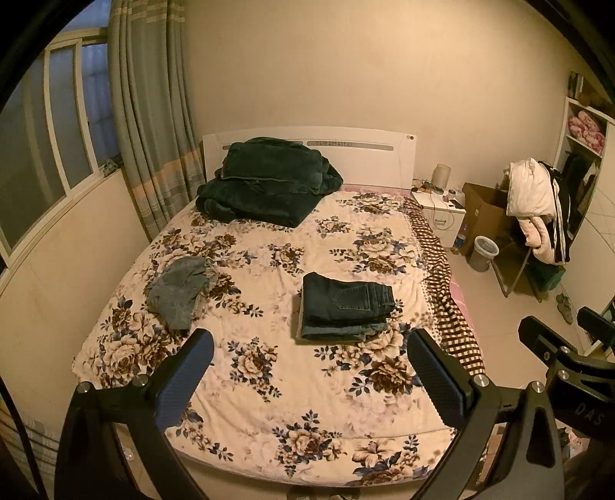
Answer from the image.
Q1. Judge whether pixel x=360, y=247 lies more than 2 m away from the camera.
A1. no

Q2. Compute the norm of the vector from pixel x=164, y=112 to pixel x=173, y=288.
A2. They're about 1.39 m apart.

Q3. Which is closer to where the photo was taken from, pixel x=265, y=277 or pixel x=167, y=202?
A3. pixel x=265, y=277

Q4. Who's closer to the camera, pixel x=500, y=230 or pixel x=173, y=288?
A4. I'd say pixel x=173, y=288.

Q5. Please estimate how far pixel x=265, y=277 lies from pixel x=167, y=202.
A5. The distance is about 1.15 m.

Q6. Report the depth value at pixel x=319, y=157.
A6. 1.67 m from the camera.

